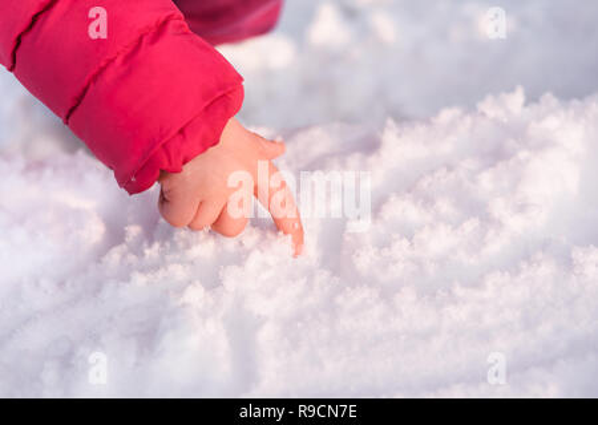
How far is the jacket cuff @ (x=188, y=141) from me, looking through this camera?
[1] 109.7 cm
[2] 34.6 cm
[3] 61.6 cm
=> 3
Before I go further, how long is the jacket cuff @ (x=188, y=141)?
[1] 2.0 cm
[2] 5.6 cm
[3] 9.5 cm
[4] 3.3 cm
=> 3
